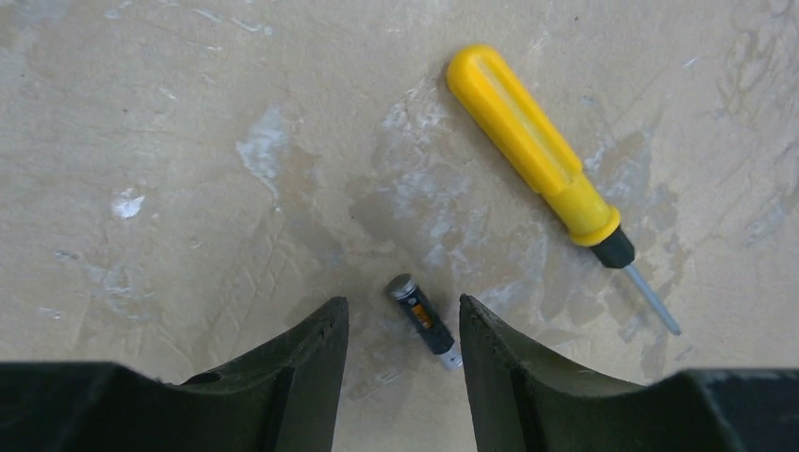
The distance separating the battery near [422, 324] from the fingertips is 1 cm.
